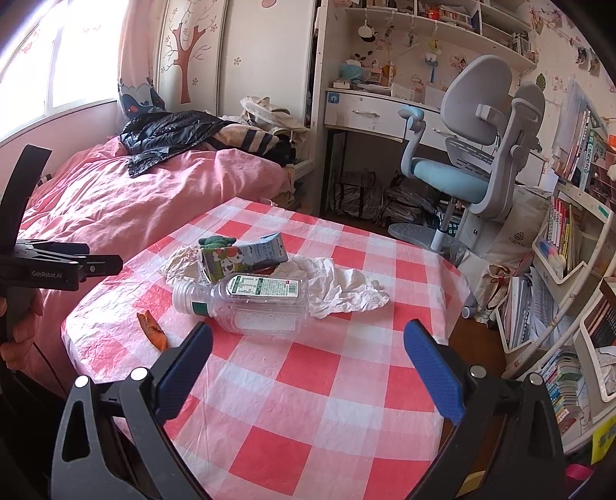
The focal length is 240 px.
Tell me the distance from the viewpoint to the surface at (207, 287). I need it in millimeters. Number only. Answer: 258
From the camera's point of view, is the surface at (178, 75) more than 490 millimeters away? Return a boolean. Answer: True
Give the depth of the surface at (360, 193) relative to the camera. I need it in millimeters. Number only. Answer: 1419
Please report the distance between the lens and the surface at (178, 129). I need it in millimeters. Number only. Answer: 758
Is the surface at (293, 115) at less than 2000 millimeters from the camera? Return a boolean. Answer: True
